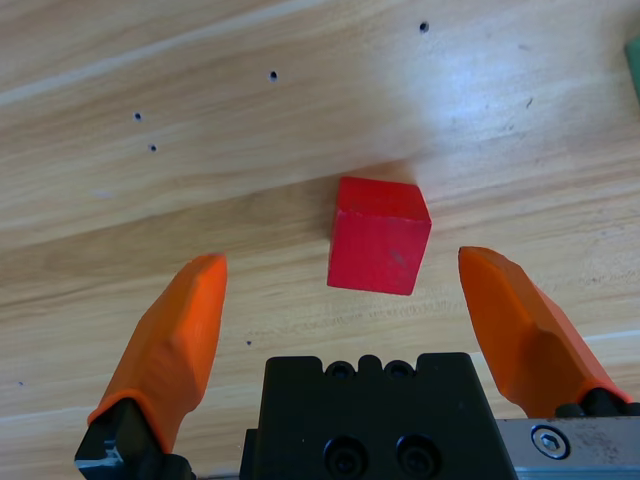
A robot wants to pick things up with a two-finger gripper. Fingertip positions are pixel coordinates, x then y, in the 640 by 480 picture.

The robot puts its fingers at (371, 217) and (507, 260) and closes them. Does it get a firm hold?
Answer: No

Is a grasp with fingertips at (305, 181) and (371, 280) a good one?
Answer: Yes

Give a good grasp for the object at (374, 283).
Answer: [[310, 216], [435, 231]]

